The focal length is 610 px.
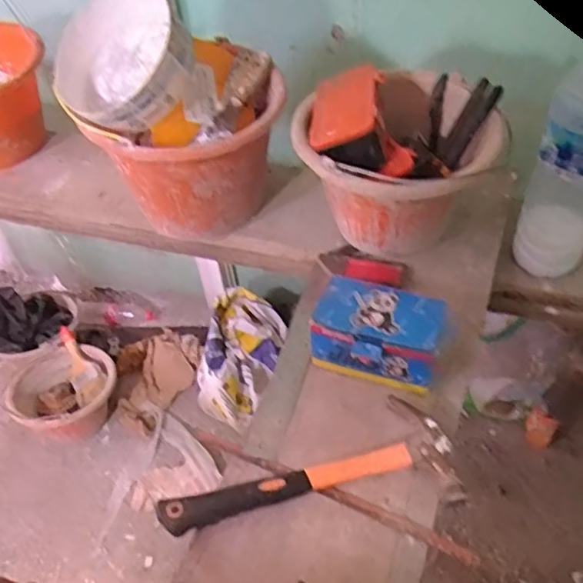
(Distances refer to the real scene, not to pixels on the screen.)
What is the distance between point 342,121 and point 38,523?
1237 mm

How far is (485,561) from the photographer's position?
4.258 ft

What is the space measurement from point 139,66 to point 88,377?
3.170ft

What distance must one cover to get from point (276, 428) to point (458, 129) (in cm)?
42.9

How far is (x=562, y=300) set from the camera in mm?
806

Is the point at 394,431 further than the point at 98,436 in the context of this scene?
No

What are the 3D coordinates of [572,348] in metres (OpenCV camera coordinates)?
(0.646, 0.132, 1.403)

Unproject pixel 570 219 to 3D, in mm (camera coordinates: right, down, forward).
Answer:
(348, -90, 762)

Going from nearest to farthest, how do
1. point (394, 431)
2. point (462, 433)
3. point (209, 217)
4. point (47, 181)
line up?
point (394, 431)
point (209, 217)
point (47, 181)
point (462, 433)

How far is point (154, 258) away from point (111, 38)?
1.144 meters

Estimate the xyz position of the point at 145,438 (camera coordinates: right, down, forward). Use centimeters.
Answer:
(-37.2, 37.6, 156.0)

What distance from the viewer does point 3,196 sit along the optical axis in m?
1.014

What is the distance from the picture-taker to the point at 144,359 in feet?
5.597

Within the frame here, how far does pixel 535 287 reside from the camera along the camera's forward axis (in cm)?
80.9

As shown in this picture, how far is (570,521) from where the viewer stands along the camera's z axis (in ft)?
4.518

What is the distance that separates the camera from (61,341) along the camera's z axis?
158.9 cm

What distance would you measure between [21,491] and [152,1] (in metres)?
1.205

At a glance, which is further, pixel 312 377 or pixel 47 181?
pixel 47 181

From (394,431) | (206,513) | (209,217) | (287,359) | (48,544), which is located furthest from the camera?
(48,544)

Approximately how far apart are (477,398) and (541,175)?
904 millimetres

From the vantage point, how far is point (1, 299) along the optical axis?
5.098 ft

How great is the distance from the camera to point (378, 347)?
63.3 cm
